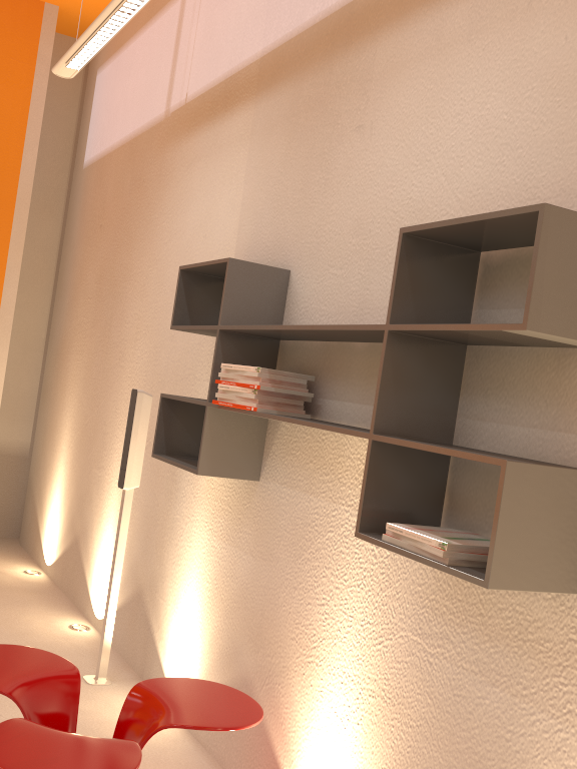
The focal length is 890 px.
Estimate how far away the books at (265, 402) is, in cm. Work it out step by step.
Edges: (215, 395), (303, 407)
Real size ≈ 30.3 cm
Apparent size = √((303 - 215)² + (407 - 395)²) = 89 px
Distance from the camera = focal length · real size / apparent size = 890 · 30.3 / 89 = 303.0 cm
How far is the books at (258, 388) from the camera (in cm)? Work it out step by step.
Edges: (218, 385), (311, 392)
Real size ≈ 31.7 cm
Apparent size = √((311 - 218)² + (392 - 385)²) = 93 px
Distance from the camera = focal length · real size / apparent size = 890 · 31.7 / 93 = 303.4 cm
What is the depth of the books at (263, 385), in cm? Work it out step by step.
Edges: (215, 380), (307, 388)
Real size ≈ 31.4 cm
Apparent size = √((307 - 215)² + (388 - 380)²) = 92 px
Distance from the camera = focal length · real size / apparent size = 890 · 31.4 / 92 = 303.8 cm
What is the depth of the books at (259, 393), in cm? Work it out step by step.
Edges: (217, 387), (312, 399)
Real size ≈ 32.5 cm
Apparent size = √((312 - 217)² + (399 - 387)²) = 96 px
Distance from the camera = focal length · real size / apparent size = 890 · 32.5 / 96 = 301.3 cm
